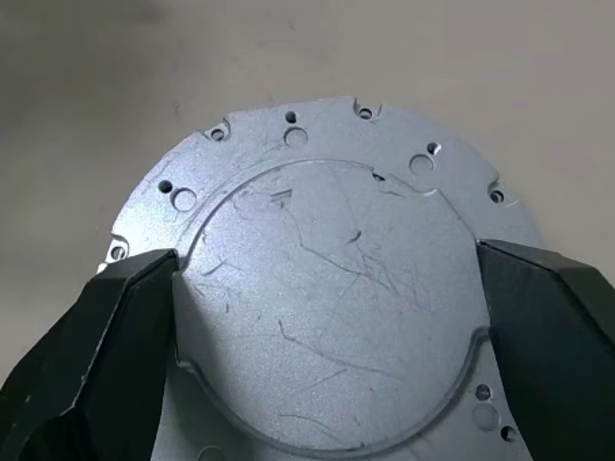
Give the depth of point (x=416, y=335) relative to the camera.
About 3.7 inches from the camera.
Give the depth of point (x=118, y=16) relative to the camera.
About 5.2 inches from the camera.
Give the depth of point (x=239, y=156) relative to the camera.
About 4.1 inches from the camera.
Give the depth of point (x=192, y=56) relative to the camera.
About 5.2 inches from the camera.
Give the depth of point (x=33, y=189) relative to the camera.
About 4.8 inches from the camera.
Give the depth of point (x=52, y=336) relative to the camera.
About 2.6 inches from the camera.
